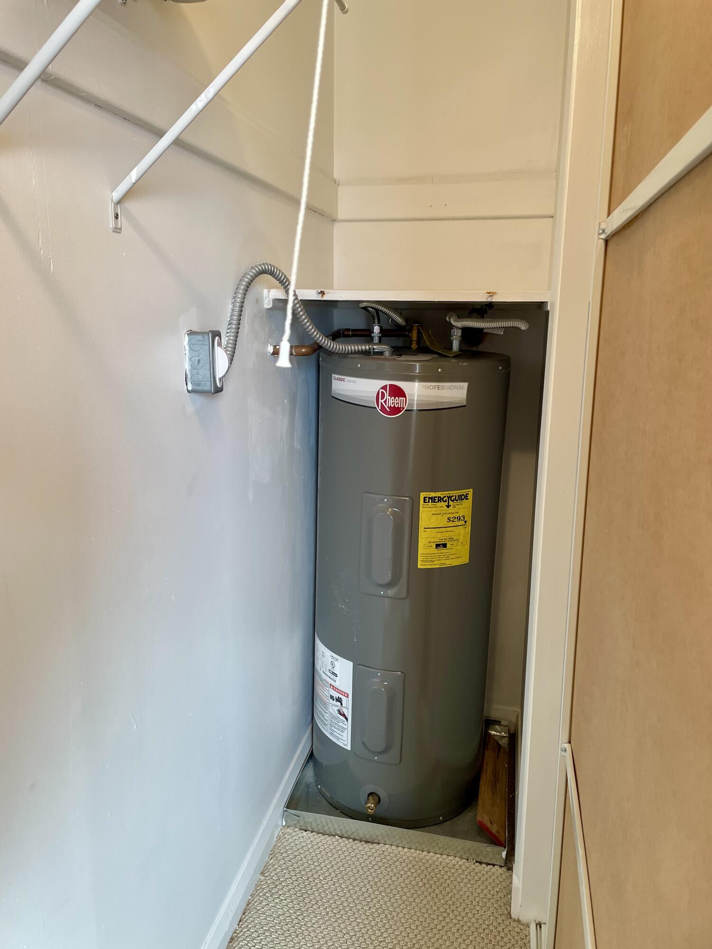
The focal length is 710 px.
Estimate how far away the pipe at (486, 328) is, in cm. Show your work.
Edges: (450, 335), (528, 323)
Real size ≈ 19.9 cm
Size in pixels = √((528 − 450)² + (335 − 323)²) = 79 px
Depth = focal length × real size / size in pixels = 710 × 19.9 / 79 = 178.8 cm
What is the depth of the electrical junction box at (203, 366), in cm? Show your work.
Edges: (206, 331), (206, 393)
Real size ≈ 10.7 cm
Size in pixels = 393 − 331 = 62 px
Depth = focal length × real size / size in pixels = 710 × 10.7 / 62 = 122.5 cm
